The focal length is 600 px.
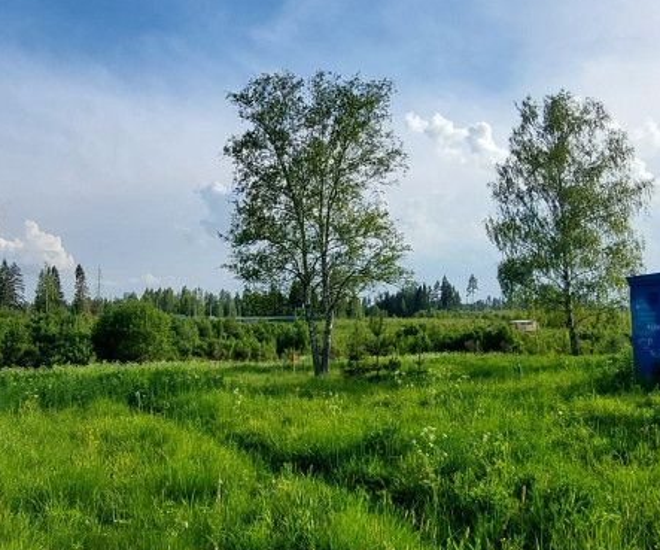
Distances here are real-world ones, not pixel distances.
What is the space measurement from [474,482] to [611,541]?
66.8 inches

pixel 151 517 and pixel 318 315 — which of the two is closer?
pixel 151 517

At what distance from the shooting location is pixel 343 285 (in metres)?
25.6

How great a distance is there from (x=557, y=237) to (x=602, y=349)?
760 cm

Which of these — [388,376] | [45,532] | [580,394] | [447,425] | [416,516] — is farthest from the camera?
[388,376]

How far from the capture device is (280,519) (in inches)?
210

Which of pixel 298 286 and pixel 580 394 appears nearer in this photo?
pixel 580 394

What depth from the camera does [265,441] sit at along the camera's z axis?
9.05 m

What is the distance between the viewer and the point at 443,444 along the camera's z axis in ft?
25.5

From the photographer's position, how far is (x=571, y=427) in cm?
908

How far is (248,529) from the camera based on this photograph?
16.6ft

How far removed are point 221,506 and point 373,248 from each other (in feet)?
67.0

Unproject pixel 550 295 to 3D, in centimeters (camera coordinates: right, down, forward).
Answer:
(1046, 101, 2880)

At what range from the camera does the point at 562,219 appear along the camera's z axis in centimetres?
2849

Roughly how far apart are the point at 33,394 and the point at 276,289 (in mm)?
13661

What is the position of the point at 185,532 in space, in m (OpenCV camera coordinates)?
(-1.27, 2.26, 5.17)

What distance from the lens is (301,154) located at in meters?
25.0

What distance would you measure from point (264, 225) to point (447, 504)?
65.7 ft

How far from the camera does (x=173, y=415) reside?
11461mm

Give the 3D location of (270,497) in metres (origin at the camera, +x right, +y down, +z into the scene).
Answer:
(-0.60, 2.23, 5.96)

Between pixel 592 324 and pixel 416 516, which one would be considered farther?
pixel 592 324

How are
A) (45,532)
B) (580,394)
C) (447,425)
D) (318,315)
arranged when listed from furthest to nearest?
1. (318,315)
2. (580,394)
3. (447,425)
4. (45,532)

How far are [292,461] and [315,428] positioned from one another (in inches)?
45.4
